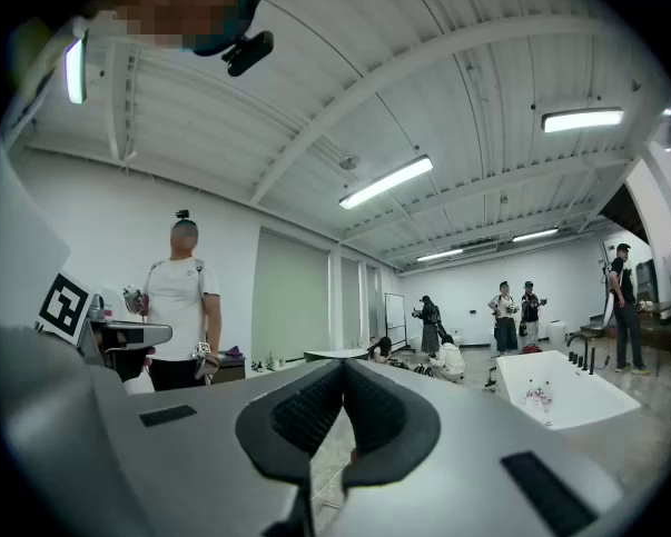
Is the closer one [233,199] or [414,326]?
[233,199]

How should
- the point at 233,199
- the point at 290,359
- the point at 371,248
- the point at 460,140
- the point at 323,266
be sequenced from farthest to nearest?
the point at 371,248 > the point at 323,266 > the point at 290,359 > the point at 233,199 > the point at 460,140

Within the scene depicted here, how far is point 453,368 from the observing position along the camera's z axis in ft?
6.665

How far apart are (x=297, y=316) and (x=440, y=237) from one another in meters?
3.846

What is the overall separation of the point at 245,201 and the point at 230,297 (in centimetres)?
138.8

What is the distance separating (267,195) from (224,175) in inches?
27.77

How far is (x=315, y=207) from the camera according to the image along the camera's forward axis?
2845mm

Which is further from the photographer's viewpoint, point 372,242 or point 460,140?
point 372,242

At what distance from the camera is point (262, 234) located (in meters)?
2.719

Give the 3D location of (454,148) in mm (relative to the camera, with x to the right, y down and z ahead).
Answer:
(1405, -1474, 1524)

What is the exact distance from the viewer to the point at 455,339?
4.120m

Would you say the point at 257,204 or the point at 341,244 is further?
the point at 341,244

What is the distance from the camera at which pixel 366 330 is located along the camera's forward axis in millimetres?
4110

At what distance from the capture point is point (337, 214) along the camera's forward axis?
305.5cm

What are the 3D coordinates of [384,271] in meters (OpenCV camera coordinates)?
(1.574, 0.102, 5.282)

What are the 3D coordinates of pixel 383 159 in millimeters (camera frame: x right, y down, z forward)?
(575, -1356, 1847)

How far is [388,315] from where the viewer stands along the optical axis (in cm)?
430.0

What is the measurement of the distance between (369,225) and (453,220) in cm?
183.6

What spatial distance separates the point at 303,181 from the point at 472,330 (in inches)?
228.90

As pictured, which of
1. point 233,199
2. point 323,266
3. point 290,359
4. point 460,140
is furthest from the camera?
point 323,266

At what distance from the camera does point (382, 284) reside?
16.560 ft

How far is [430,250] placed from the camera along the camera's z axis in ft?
14.001

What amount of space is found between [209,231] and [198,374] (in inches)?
77.41
